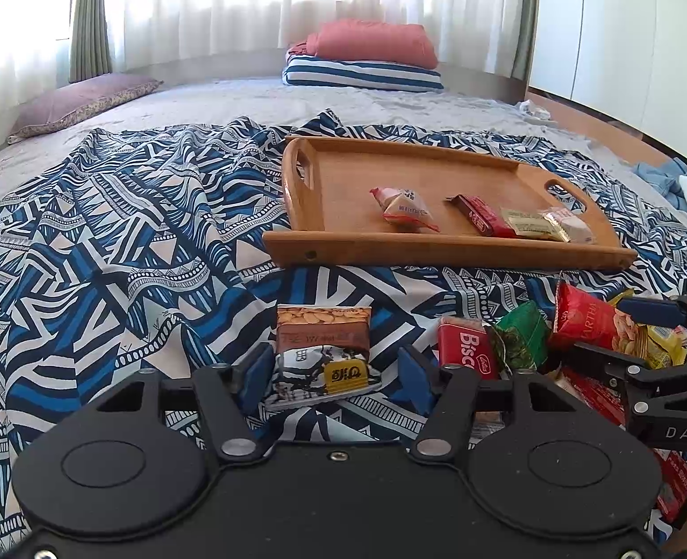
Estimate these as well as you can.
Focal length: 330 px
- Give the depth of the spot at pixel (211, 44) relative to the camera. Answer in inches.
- 47.2 in
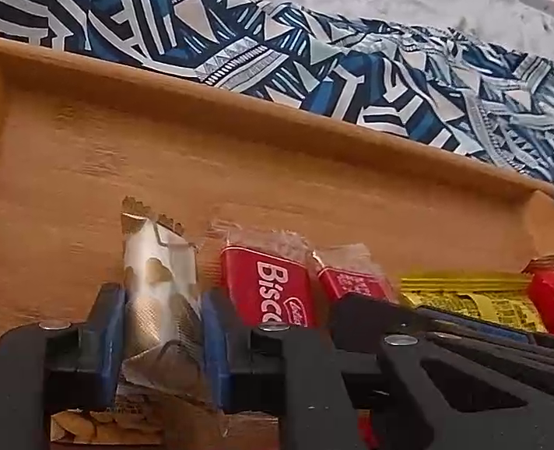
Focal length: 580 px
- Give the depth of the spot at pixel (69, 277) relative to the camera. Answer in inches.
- 6.9 in
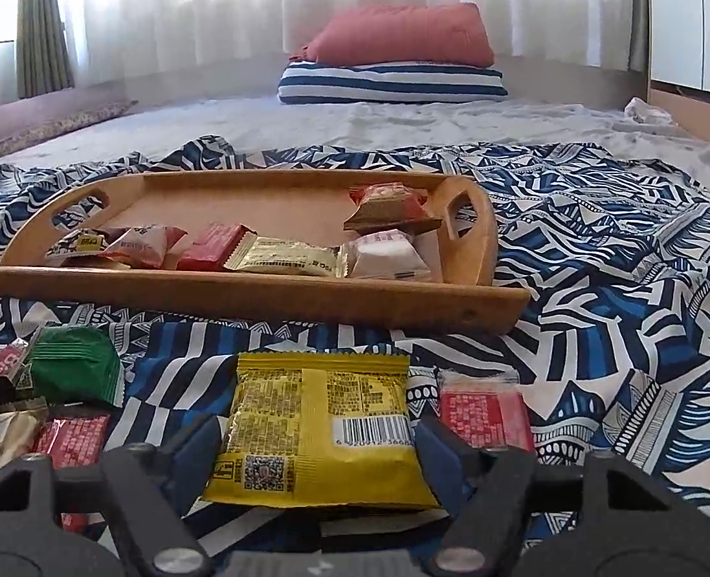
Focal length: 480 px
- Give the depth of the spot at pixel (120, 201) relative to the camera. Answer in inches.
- 17.1 in
